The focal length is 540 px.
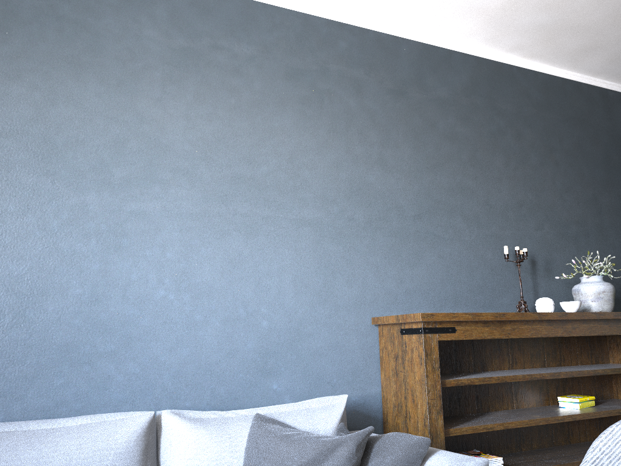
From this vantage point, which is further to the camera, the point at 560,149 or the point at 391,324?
the point at 560,149

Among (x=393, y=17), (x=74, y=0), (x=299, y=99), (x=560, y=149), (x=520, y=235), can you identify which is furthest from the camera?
(x=560, y=149)

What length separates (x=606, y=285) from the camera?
3296 millimetres

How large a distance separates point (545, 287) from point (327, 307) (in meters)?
1.63

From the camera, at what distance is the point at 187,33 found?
2823 mm

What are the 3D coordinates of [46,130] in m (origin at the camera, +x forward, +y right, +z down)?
(2.45, -1.20, -0.50)

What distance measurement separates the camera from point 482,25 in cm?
343

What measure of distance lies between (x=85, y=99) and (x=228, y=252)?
3.24 feet

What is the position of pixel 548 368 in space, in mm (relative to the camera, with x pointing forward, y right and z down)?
(3301, 1461, 779)

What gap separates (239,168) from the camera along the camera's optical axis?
2809mm

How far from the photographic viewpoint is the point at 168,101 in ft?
8.91

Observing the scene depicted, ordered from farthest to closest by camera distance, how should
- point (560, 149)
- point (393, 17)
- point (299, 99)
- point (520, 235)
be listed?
point (560, 149) → point (520, 235) → point (393, 17) → point (299, 99)

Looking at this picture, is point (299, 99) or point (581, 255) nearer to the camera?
point (299, 99)

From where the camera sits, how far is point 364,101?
3227 mm

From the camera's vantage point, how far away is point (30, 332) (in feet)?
7.47

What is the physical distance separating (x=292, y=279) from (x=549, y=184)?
2105 millimetres

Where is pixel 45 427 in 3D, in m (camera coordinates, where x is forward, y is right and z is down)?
(2.00, -0.99, 0.69)

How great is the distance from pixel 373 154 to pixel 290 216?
0.69 meters

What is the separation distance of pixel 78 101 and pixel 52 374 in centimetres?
124

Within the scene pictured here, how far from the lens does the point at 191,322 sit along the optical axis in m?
2.57

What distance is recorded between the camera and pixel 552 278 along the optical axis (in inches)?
143

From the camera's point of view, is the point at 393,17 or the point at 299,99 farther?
the point at 393,17

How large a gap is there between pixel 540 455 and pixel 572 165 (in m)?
2.05
